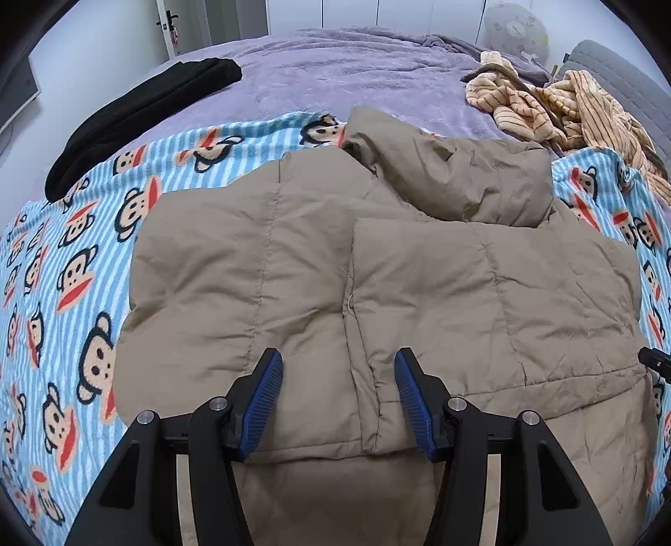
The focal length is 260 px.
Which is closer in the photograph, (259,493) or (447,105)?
(259,493)

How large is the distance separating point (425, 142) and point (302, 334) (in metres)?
0.18

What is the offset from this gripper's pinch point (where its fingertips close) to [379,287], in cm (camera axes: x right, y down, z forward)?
(2.2, -3.4, 0.5)

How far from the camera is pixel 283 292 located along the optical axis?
0.13 m

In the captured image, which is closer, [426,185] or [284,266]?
[284,266]

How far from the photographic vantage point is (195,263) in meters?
0.14

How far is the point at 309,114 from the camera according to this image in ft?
0.83

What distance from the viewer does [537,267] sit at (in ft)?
0.47

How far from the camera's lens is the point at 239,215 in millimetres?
147

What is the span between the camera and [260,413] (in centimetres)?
8.1

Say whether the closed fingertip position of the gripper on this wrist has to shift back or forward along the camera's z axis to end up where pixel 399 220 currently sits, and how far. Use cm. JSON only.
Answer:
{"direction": "forward", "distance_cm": 2.7}

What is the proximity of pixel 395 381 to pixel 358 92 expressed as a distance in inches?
17.68

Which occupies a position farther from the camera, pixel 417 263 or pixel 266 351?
pixel 417 263

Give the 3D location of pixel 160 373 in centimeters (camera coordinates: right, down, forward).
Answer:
(-9.2, 4.5, 10.5)

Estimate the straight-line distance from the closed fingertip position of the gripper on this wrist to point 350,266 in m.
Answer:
0.05

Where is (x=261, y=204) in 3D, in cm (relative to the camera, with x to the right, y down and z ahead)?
(-4.9, -5.2, 15.2)

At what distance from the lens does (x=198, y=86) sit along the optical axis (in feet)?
1.07

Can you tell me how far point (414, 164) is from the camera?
0.597ft

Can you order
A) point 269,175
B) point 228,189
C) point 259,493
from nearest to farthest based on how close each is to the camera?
point 259,493
point 228,189
point 269,175

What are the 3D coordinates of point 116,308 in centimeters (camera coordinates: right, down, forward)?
(-18.8, 1.9, 15.8)

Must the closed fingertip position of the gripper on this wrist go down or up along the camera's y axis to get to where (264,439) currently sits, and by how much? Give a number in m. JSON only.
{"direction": "down", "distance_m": 0.035}

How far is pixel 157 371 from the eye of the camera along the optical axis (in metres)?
0.11

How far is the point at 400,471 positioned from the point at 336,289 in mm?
104

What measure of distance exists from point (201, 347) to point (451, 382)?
0.12m

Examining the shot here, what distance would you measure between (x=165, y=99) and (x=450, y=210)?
0.50 m

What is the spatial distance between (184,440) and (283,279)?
0.09 m

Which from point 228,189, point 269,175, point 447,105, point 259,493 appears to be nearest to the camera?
point 259,493
